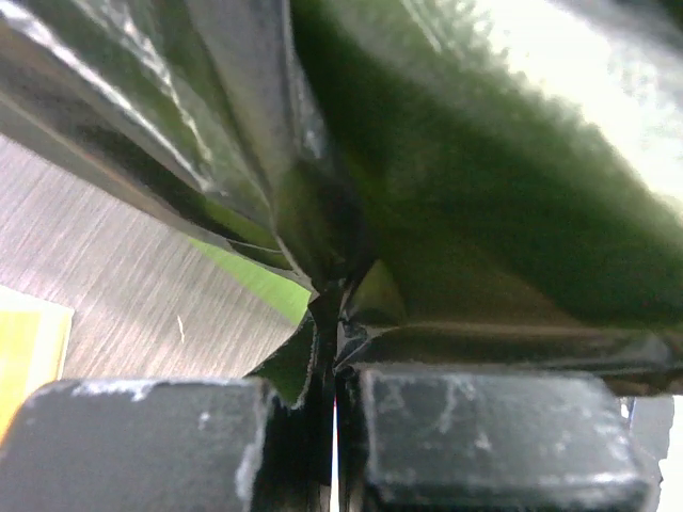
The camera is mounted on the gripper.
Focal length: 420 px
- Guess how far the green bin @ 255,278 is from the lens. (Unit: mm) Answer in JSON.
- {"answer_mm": 405}
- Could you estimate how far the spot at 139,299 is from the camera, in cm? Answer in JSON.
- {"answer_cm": 38.2}
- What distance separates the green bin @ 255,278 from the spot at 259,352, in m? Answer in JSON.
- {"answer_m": 0.070}
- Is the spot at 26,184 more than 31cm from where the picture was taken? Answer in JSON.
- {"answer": true}
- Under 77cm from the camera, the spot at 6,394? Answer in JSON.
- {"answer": true}
